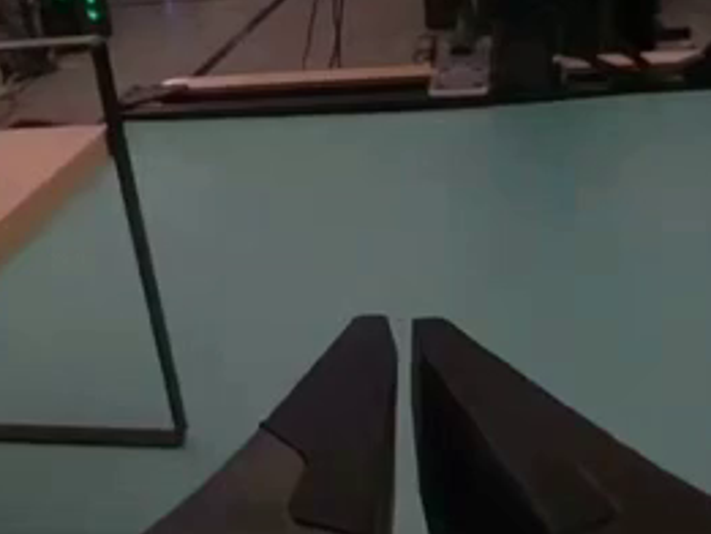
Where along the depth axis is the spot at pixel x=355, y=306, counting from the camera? Maybe 47.5 centimeters.
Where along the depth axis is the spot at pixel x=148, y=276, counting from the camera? Maybe 35.1 centimeters.
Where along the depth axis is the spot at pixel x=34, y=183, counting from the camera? Maybe 27.6 centimeters.
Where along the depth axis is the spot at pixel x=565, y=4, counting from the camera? Maybe 71.9 centimeters.
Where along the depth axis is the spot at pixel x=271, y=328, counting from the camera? Maybe 46.3 centimeters.
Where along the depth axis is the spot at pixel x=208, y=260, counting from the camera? Maybe 54.3 centimeters.
